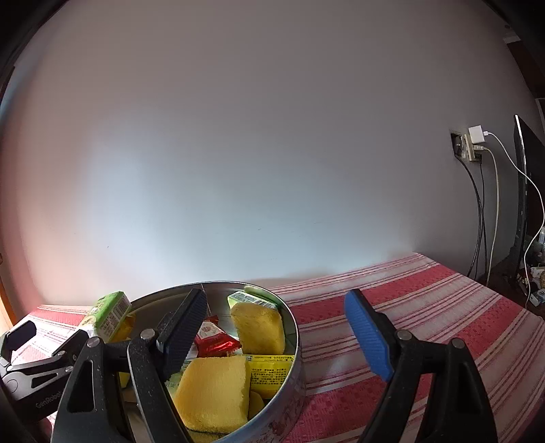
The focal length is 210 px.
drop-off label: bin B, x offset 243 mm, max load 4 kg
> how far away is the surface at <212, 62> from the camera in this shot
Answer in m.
Approximately 0.304 m
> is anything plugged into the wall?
Yes, a white plug is in the wall outlet on the right.
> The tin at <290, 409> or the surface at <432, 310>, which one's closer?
The tin at <290, 409>
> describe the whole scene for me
A round metal container holding yellow sponge-like blocks and some packets sits on a striped cloth, with black gripper parts in the foreground. Behind it is a plain pale wall. On the right, cables run from a wall outlet near a dark screen-like panel.
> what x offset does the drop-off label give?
The x offset is 243 mm.
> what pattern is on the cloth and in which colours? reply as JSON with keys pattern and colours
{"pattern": "stripes", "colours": ["red", "white"]}
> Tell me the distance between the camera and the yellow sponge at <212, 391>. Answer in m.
Approximately 0.119 m
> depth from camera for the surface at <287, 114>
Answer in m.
Approximately 0.346 m
